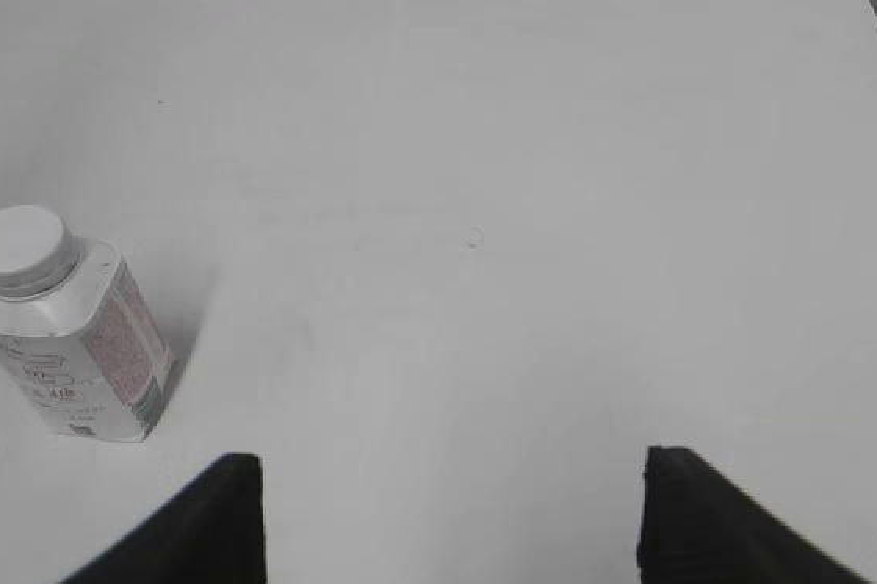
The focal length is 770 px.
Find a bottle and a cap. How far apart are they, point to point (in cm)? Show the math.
Bottle: pixel (57, 309), depth ≈ 32.5 cm
Cap: pixel (22, 251), depth ≈ 31.1 cm
Gap in the image plane ≈ 2.3 cm
Depth gap = 32.5 − 31.1 = 1.4 cm
Total distance = √(gap in the image plane² + depth gap²) = √(2.3² + 1.4²) = 2.7 cm
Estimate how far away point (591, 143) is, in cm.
53.2
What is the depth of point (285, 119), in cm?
55.4
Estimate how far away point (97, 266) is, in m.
0.343
